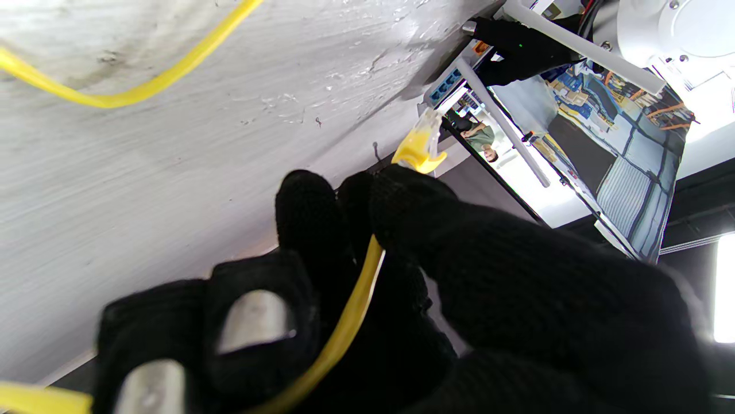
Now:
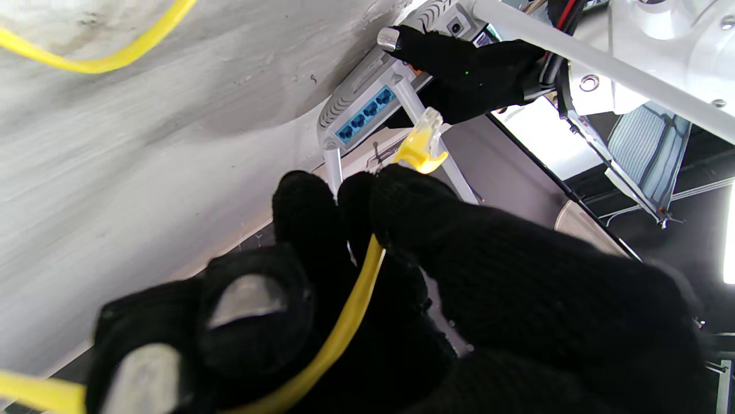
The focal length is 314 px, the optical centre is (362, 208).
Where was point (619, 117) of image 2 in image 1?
[606, 173]
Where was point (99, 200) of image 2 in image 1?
[90, 228]
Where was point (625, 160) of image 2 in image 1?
[613, 214]
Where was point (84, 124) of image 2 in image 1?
[87, 154]
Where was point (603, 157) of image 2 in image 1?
[591, 208]
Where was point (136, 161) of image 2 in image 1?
[134, 192]
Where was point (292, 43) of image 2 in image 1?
[301, 88]
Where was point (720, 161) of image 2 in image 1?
[704, 218]
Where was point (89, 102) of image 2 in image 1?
[96, 133]
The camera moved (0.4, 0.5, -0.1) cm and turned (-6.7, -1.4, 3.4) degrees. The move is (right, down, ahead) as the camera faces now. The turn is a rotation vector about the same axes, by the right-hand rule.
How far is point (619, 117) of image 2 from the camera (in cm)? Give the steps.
Match in image 1: (606, 173)
Lens distortion: small
Corrected for the turn = (606, 173) rotated by (6.7, 1.4, -3.4) degrees = (621, 119)
Parallax in x = 621 - 619 = 2 px, too small to triangulate
Depth ≈ 160.5 cm
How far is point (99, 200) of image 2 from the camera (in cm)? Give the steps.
Match in image 1: (90, 228)
Lens distortion: small
Corrected for the turn = (90, 228) rotated by (6.7, 1.4, -3.4) degrees = (105, 207)
Parallax in y = 207 - 200 = 7 px, too small to triangulate
Depth ≈ 20.2 cm
